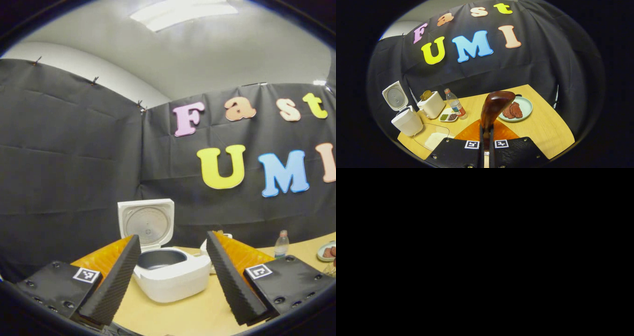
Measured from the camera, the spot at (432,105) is 49.1 centimetres away.
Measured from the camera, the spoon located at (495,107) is 8.1 centimetres away.
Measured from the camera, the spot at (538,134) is 20.0 centimetres away.
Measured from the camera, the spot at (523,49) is 62.7 centimetres away.
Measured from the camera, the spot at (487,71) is 73.0 centimetres away.
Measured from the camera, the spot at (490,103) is 8.0 centimetres away.
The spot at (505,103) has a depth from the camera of 7.7 centimetres.
